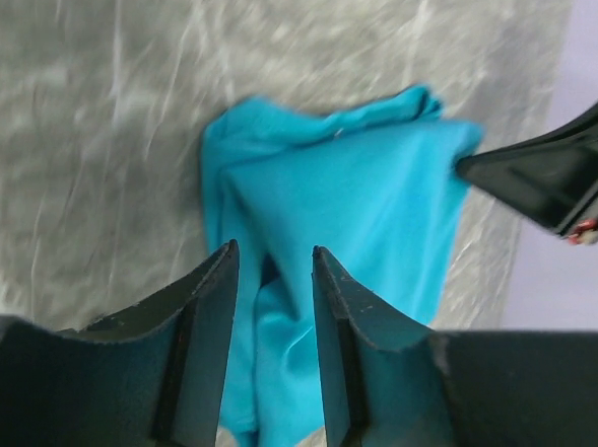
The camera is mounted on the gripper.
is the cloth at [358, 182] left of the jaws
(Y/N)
N
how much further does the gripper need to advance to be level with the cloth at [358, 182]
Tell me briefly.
72 mm in the pointing direction.
